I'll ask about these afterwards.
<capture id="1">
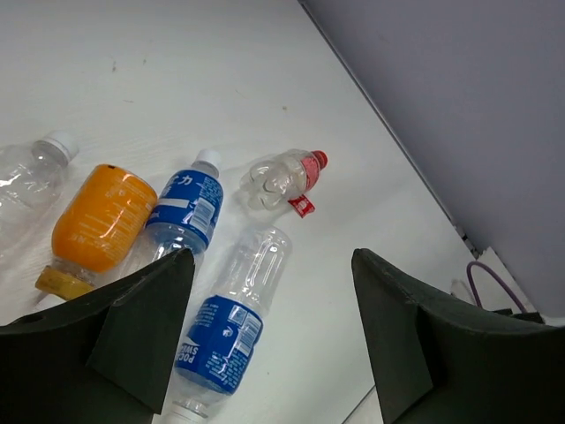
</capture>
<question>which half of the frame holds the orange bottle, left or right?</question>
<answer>left</answer>
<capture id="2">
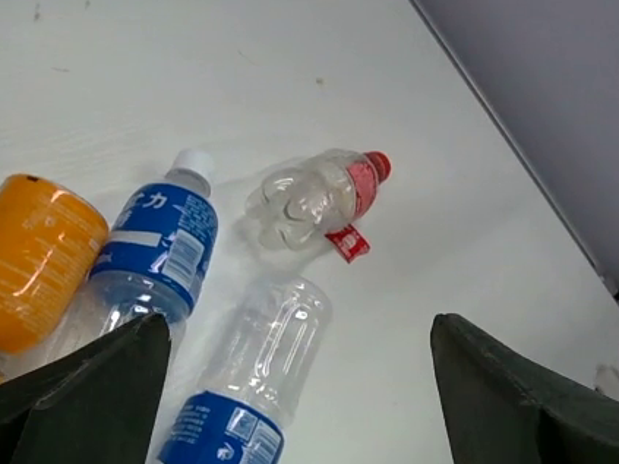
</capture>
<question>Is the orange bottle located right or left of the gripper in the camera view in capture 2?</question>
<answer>left</answer>
